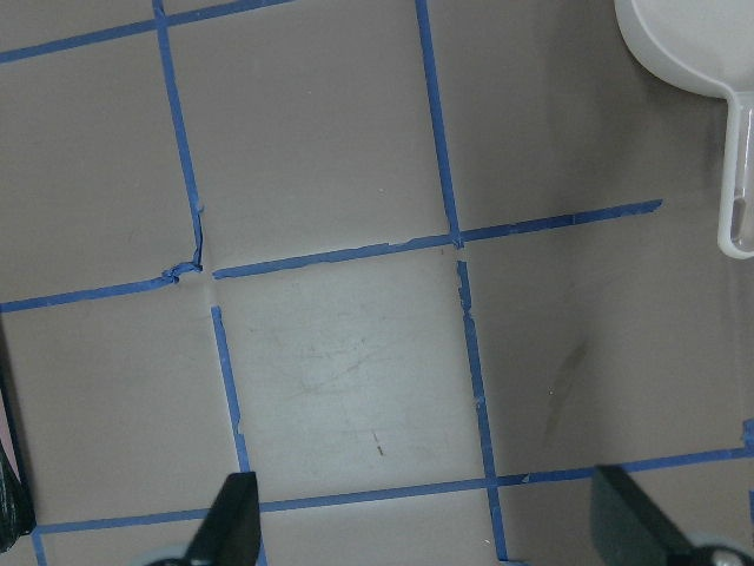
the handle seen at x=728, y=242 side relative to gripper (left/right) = right
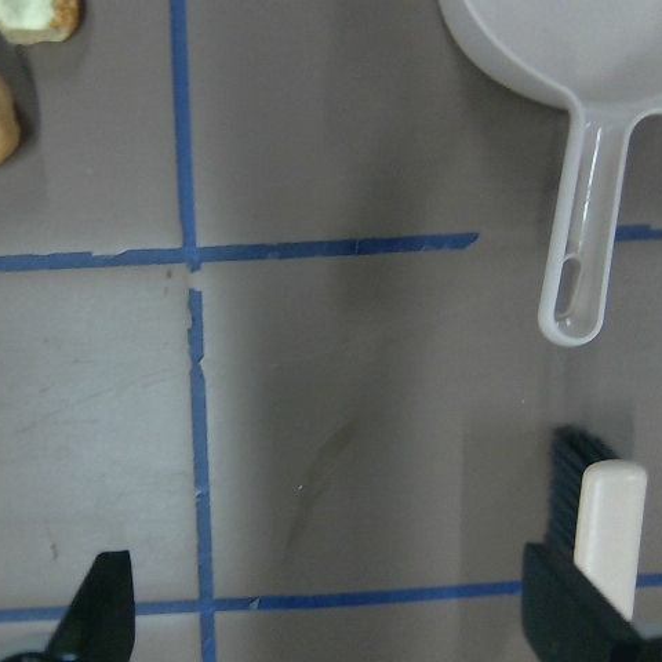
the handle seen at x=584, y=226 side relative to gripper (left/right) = right
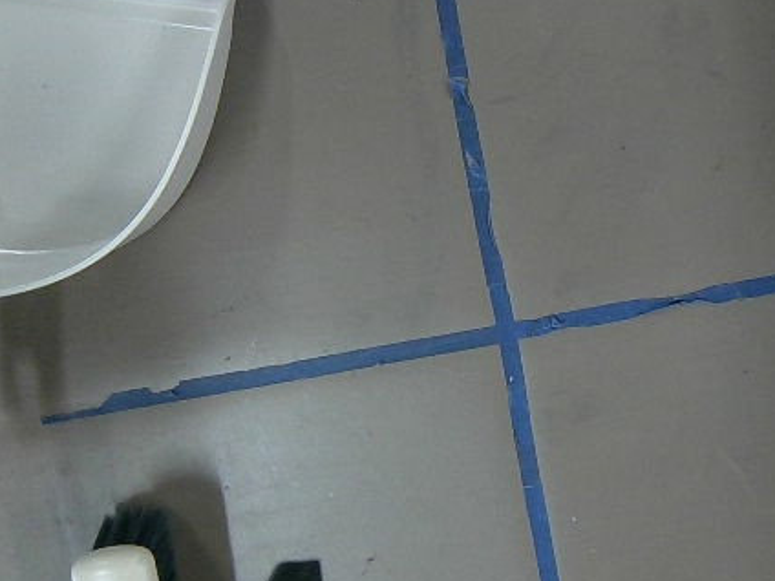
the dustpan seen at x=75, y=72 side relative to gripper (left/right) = left
